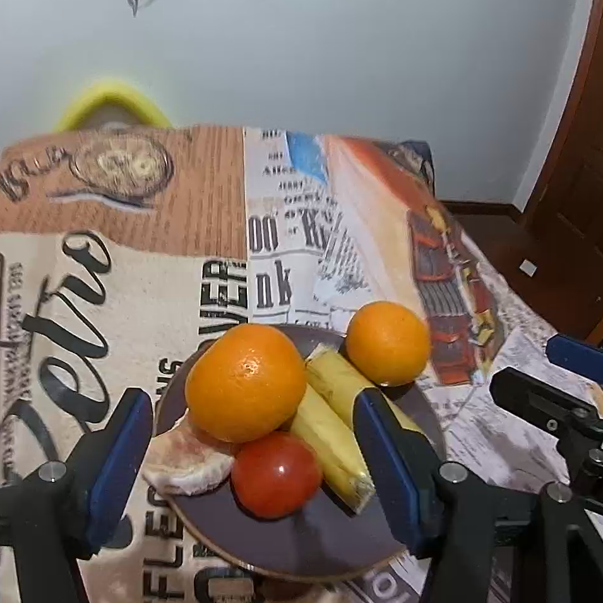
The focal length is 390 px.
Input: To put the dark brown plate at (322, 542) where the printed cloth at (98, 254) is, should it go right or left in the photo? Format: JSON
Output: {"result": "left"}
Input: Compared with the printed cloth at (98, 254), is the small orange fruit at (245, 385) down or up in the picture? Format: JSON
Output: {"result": "down"}
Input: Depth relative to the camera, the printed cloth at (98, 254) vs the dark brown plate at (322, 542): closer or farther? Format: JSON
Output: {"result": "farther"}
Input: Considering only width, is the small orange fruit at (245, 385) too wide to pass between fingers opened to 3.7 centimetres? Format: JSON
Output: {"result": true}
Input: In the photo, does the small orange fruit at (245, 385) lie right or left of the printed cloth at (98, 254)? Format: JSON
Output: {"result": "right"}
